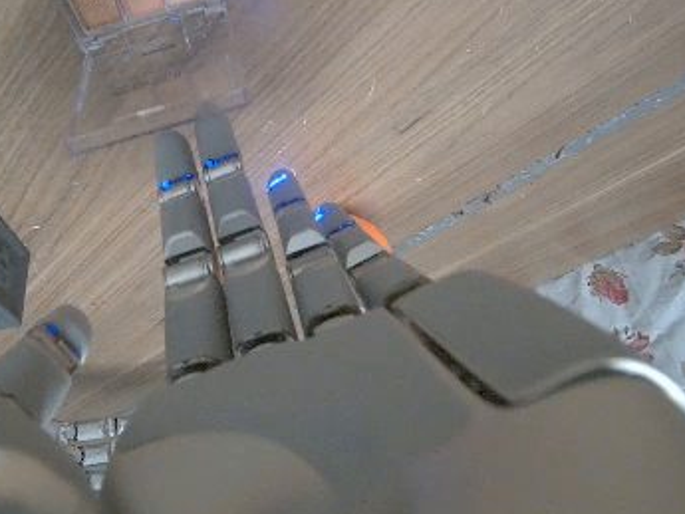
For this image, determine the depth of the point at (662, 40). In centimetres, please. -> 31.3
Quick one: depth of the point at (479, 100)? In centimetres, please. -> 30.5
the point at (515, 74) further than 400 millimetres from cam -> No
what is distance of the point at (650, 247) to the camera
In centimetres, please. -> 58.3
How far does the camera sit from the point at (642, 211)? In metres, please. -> 0.521
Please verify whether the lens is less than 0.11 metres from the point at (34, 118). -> No
